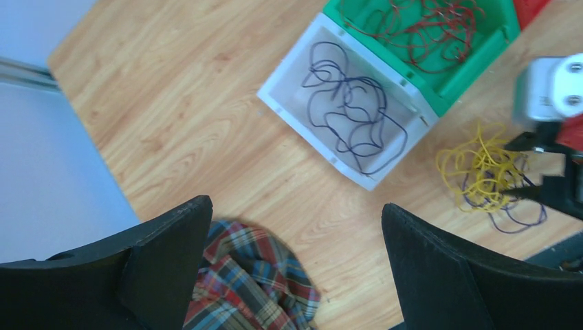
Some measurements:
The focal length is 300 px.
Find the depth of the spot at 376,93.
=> 0.386 m.
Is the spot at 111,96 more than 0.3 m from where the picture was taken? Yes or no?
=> Yes.
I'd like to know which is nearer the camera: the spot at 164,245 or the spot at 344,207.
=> The spot at 164,245.
